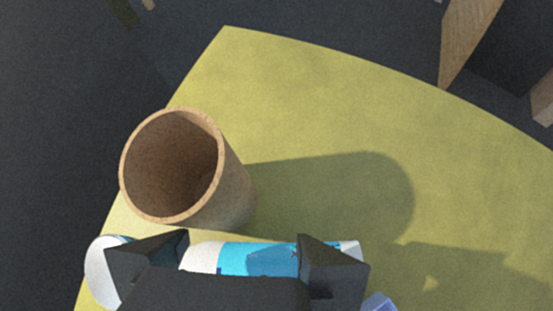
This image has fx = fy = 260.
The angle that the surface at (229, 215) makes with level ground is 88 degrees.
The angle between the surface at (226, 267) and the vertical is 72 degrees.
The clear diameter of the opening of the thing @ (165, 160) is 0.068 m.
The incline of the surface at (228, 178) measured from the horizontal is 88 degrees.
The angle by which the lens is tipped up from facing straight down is 21 degrees.
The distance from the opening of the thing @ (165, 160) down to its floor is 0.109 m.
